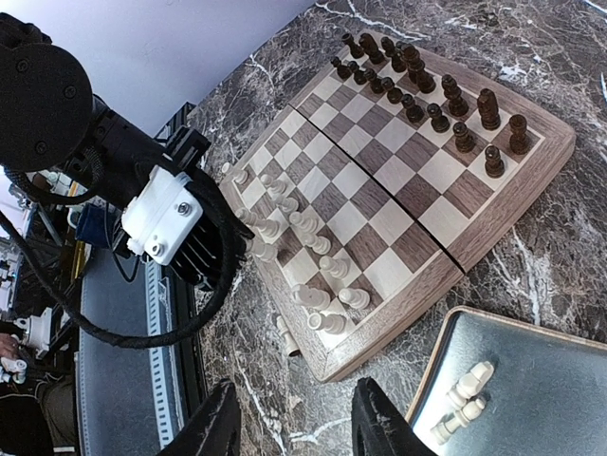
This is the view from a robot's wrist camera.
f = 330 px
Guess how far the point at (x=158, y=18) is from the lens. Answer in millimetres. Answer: The camera is 495mm from the point at (x=158, y=18).
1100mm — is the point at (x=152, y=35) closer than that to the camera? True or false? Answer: True
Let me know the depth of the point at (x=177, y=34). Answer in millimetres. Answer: Close to 532mm.
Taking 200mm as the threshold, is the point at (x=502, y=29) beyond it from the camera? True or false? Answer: True
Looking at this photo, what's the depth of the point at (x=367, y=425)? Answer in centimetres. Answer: That's 7.4cm.
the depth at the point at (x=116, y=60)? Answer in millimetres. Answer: It's roughly 541mm from the lens.
